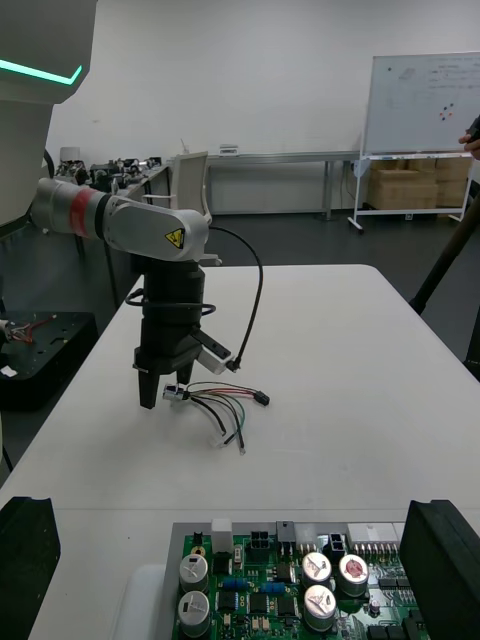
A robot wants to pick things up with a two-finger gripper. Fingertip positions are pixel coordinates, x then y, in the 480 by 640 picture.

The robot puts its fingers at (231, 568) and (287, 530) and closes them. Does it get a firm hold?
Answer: No

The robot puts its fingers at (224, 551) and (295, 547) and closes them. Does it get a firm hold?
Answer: No

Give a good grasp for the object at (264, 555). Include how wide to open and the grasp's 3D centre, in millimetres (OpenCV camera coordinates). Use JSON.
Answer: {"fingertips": [[258, 522], [261, 579]], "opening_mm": 39, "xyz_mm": [17, 153, 261]}

